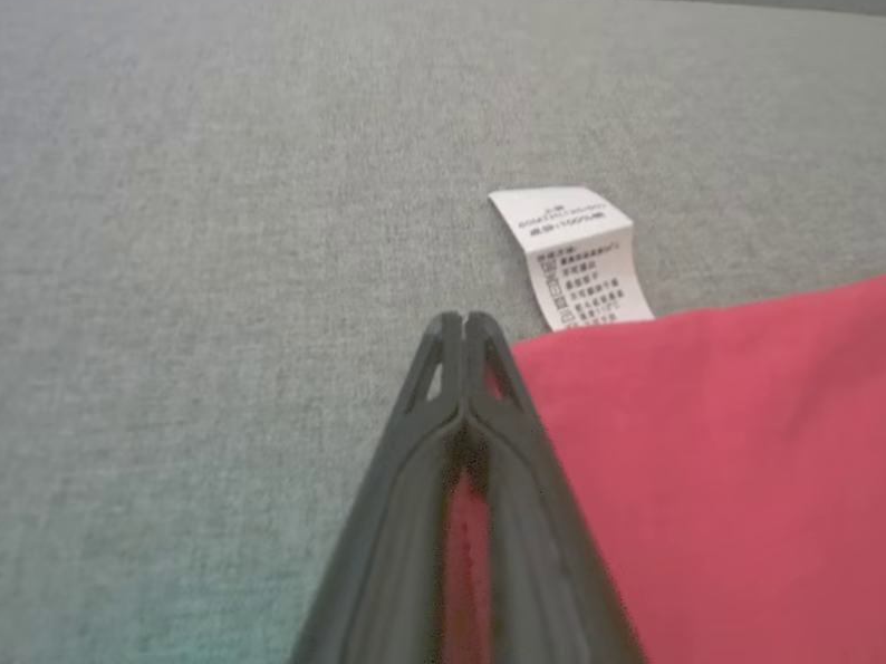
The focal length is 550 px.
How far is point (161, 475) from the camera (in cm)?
10.0
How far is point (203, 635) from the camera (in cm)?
8.7
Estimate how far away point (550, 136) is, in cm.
16.6
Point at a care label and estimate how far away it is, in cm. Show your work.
Position in the image: (577, 258)
Endpoints: (526, 265), (632, 242)
Apparent size = √((632 - 526)² + (265 - 242)²) = 108 px
Physical size ≈ 2.6 cm
Distance from the camera = focal length × physical size / apparent size = 550 × 2.6 / 108 = 13.2 cm
